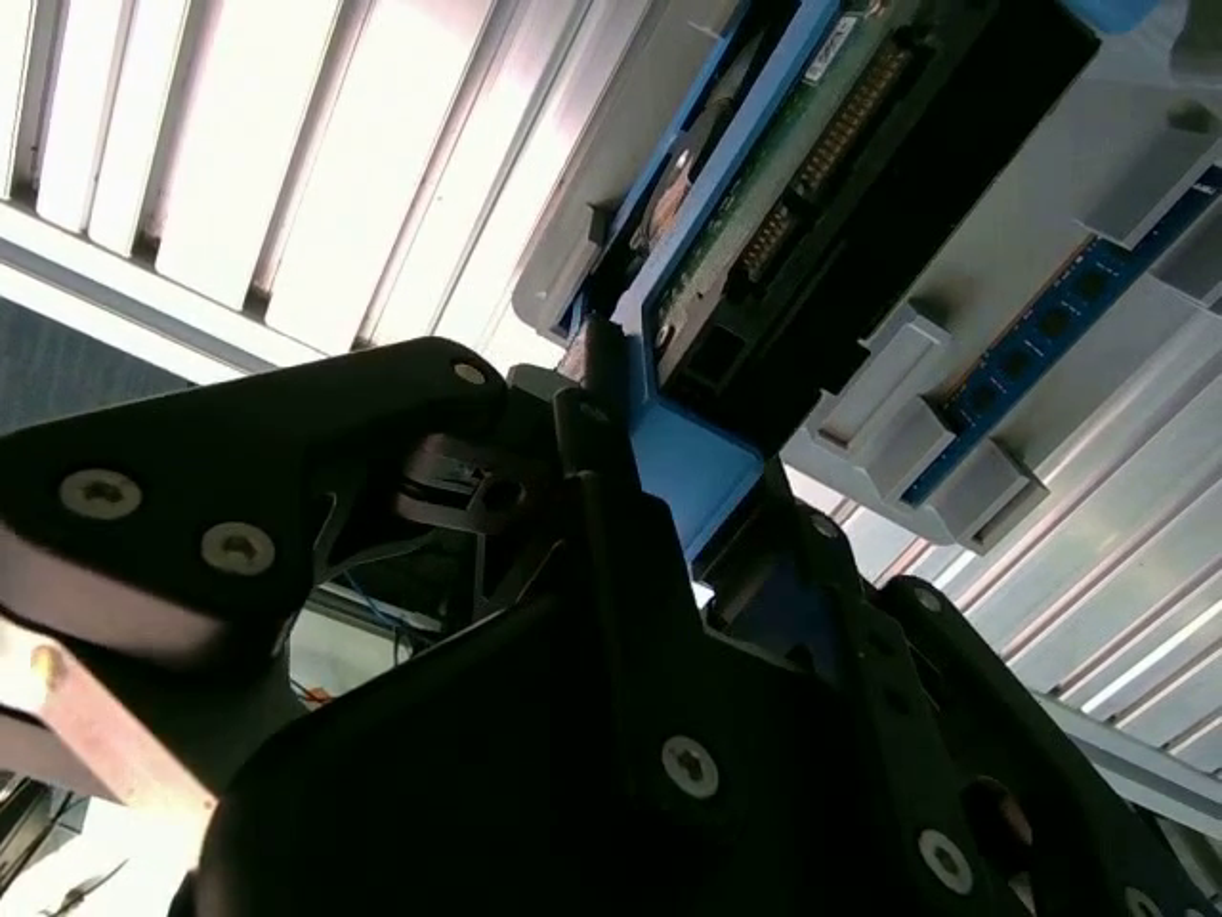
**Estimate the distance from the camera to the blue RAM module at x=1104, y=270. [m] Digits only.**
0.234

